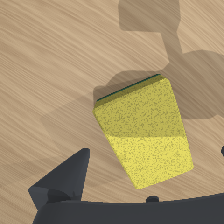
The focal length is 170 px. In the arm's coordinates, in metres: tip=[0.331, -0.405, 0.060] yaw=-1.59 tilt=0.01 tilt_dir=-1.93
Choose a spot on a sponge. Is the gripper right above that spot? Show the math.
Sponge: pixel (145, 131)
Spot straight below the gripper: (153, 130)
Error right in the image: about -0.006 m
Error up in the image: about -0.001 m
Image right, in the arm's axes = (cos(yaw), sin(yaw)) = (cos(-1.59), sin(-1.59)) = (-0.019, -1.000)
Image up, in the arm's axes = (-sin(yaw), cos(yaw)) = (1.000, -0.019)
Move = error right * image right + error up * image up = -0.006 * (-0.019, -1.000) + (-0.001) * (1.000, -0.019) = (-0.001, 0.006) m
Target = tip + move = (0.331, -0.405) + (-0.001, 0.006) = (0.330, -0.399) m
Length of the move = sqrt((-0.001)^2 + 0.006^2) = 0.006 m
Lined up (within 0.02 m)? 0.006 < 0.02, so yes
